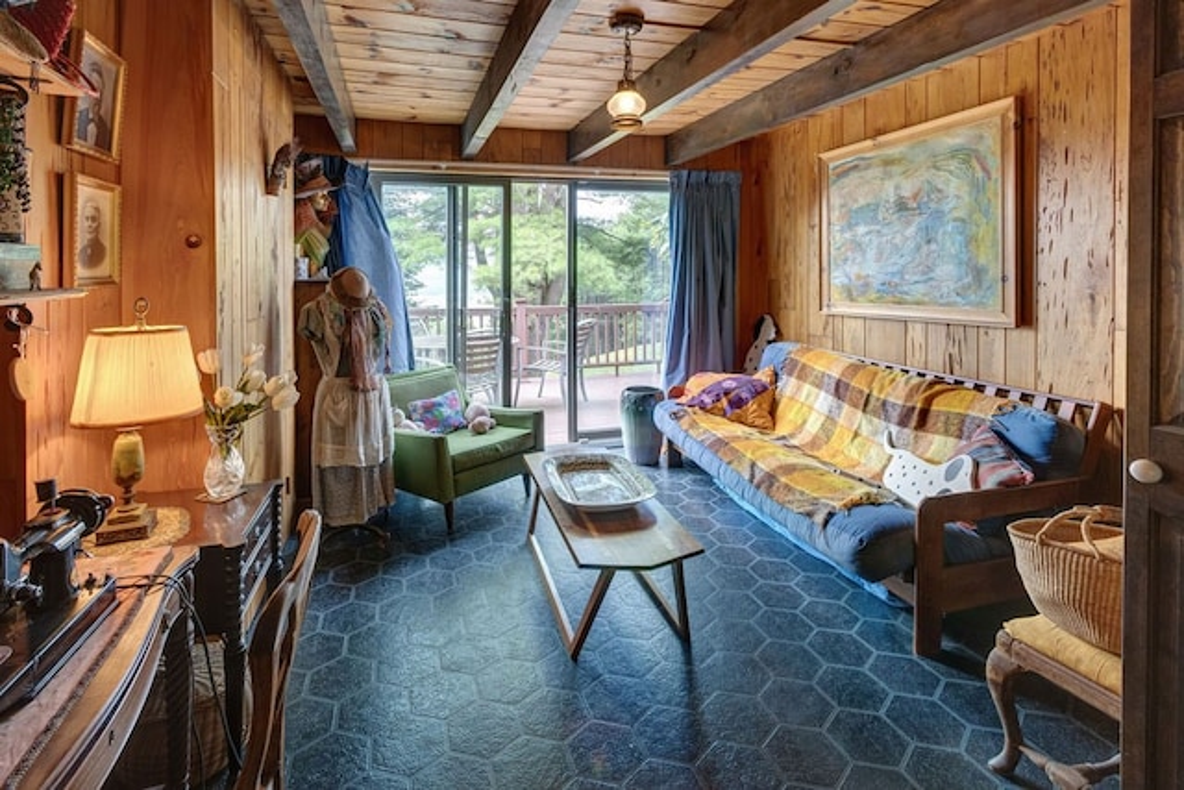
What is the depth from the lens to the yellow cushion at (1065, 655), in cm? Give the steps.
Opposite edges: (1004, 623), (1122, 687)
True size across the line of sight ≈ 33.4 cm
Size in the image = sqrt((1122 - 1004)^2 + (687 - 623)^2) = 134 px
Focal length ≈ 700 px
Distance from the camera = focal length * true size / size in the image = 700 * 33.4 / 134 = 174.5 cm
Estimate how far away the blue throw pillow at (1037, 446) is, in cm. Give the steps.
Opposite edges: (1012, 405), (1074, 473)
True size across the line of sight ≈ 34.7 cm
Size in the image = sqrt((1074 - 1012)^2 + (473 - 405)^2) = 92 px
Distance from the camera = focal length * true size / size in the image = 700 * 34.7 / 92 = 264.0 cm
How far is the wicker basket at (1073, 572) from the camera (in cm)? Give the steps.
Opposite edges: (1108, 505), (1109, 653)
True size across the line of sight ≈ 36.7 cm
Size in the image = sqrt((1109 - 1108)^2 + (653 - 505)^2) = 148 px
Distance from the camera = focal length * true size / size in the image = 700 * 36.7 / 148 = 173.6 cm
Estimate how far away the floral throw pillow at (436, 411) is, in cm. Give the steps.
Opposite edges: (408, 417), (463, 402)
True size across the line of sight ≈ 34.0 cm
Size in the image = sqrt((463 - 408)^2 + (417 - 402)^2) = 57 px
Distance from the camera = focal length * true size / size in the image = 700 * 34.0 / 57 = 417.5 cm
